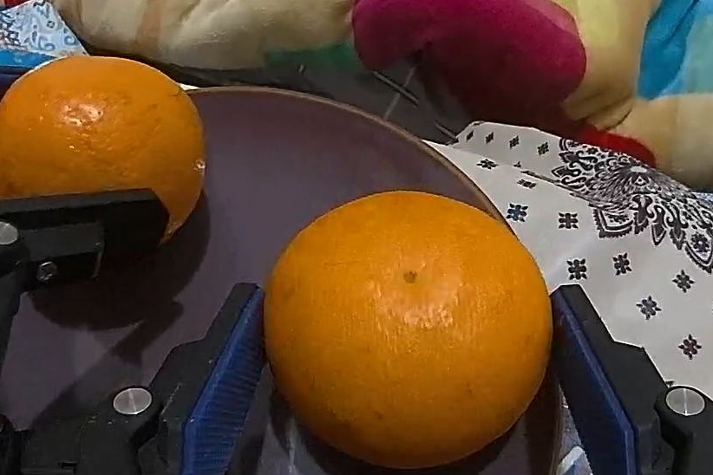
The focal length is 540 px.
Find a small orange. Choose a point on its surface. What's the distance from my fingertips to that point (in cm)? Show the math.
Where the fingertips would meet: at (408, 314), depth ≈ 12.9 cm
Small orange: at (408, 309), depth ≈ 9.3 cm
Ahead = object depth - fingertip depth = 9.3 - 12.9 = -3.6 cm
Right of the fingertips ≈ 0.0 cm
Down from the fingertips ≈ -1.1 cm
Distance = √(ahead² + right² + down²) = √((-3.6)² + 0.0² + (-1.1)²) = 3.8 cm
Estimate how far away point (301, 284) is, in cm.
10.1
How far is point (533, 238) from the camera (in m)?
0.16
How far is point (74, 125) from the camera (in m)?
0.11
